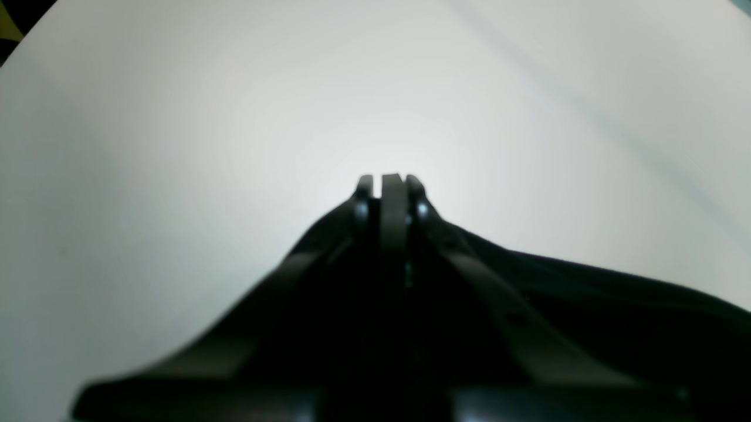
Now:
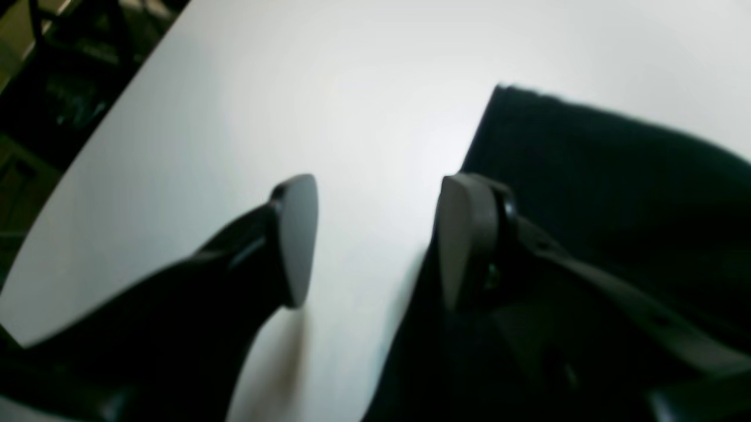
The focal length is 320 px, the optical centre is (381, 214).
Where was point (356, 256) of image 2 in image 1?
out of view
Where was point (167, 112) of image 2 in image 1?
out of view
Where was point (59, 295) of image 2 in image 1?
out of view
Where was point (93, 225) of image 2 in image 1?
out of view
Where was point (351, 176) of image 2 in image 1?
out of view
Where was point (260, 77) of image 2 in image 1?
out of view
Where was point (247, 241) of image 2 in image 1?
on the gripper
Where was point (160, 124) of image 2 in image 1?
out of view
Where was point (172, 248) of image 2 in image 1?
out of view
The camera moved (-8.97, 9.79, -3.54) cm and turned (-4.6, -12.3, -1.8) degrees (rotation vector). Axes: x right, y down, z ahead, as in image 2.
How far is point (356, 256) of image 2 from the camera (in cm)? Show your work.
In image 1: out of view, so can't triangulate
Estimated depth ~ 17.7 cm
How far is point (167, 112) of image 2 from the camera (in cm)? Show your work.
In image 1: out of view, so can't triangulate
Estimated depth ~ 23.2 cm
